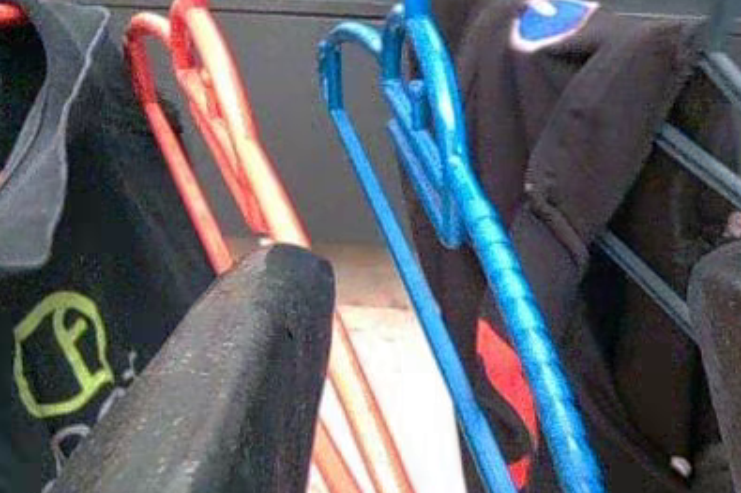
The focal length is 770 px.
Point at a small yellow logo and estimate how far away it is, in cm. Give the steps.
Location: (72, 312)
Opposite edges: (13, 361), (105, 345)
Apparent size = sqrt((105 - 13)^2 + (361 - 345)^2) = 93 px
Real size ≈ 4.2 cm
Distance = focal length * real size / apparent size = 770 * 4.2 / 93 = 34.8 cm
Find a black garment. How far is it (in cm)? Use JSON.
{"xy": [8, 321], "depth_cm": 31.3}
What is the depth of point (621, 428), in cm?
29.6
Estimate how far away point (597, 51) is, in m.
0.282
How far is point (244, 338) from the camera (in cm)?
7.2
